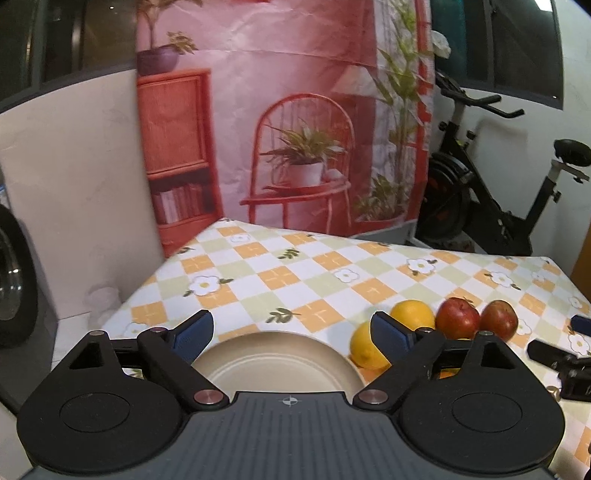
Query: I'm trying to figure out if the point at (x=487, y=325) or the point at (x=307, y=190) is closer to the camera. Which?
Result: The nearer one is the point at (x=487, y=325).
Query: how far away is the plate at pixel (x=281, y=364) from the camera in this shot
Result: Roughly 30 centimeters.
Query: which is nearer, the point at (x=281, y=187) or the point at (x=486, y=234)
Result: The point at (x=281, y=187) sits closer.
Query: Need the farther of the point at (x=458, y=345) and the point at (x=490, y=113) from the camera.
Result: The point at (x=490, y=113) is further.
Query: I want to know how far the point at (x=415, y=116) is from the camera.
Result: I'd estimate 112 centimeters.
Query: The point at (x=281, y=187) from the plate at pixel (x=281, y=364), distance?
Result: Close to 74 centimeters.
